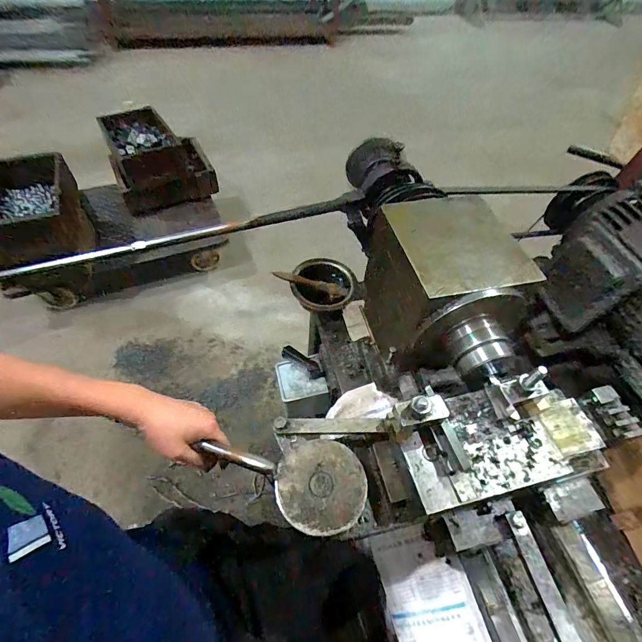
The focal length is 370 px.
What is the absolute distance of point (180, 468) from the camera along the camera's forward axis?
124.6cm

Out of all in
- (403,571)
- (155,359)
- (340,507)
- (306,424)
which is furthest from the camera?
(155,359)

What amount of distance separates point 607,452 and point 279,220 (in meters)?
0.624

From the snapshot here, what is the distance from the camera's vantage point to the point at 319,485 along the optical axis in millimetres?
410

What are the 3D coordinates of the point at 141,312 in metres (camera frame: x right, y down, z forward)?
(-0.778, -0.035, 1.605)

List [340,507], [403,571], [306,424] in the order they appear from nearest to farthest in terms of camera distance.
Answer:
[340,507]
[306,424]
[403,571]

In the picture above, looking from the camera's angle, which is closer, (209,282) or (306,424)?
(306,424)

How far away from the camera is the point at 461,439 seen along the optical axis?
421mm

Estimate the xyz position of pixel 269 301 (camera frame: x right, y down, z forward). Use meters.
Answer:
(-0.244, -0.095, 1.770)

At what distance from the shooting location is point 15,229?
1.227 meters

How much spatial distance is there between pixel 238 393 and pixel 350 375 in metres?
0.816

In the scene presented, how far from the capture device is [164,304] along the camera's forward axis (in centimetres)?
161.2

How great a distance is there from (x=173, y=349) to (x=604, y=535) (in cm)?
143.3

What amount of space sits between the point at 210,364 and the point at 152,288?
468mm

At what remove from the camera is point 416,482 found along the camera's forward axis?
393 millimetres

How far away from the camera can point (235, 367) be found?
1479 mm

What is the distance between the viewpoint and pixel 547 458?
0.413 meters

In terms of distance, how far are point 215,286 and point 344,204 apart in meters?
1.146

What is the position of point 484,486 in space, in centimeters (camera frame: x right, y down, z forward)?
(17.3, 17.4, 39.0)

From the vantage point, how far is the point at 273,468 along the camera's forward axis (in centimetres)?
42.5

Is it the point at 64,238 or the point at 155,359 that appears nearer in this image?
the point at 64,238

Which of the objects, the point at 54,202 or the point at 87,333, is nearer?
the point at 54,202

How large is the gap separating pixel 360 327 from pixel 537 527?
1.354 ft
